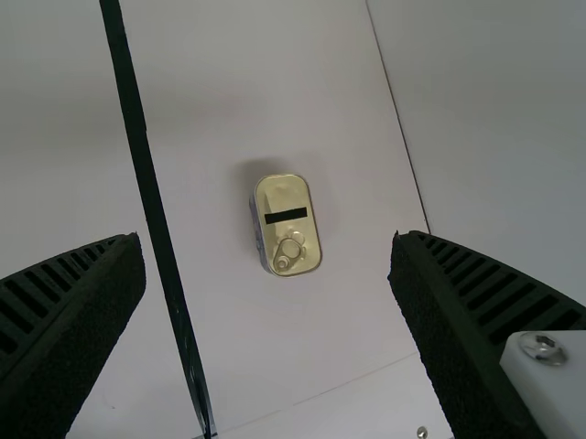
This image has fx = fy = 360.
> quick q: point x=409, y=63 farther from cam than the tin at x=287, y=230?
Yep
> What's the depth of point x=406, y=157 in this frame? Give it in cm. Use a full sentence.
Relative to the camera, point x=406, y=157 sits at a depth of 45.5 centimetres.
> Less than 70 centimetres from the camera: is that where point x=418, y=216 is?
Yep
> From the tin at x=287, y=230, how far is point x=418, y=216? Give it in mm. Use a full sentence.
The tin at x=287, y=230 and point x=418, y=216 sit about 190 millimetres from each other.
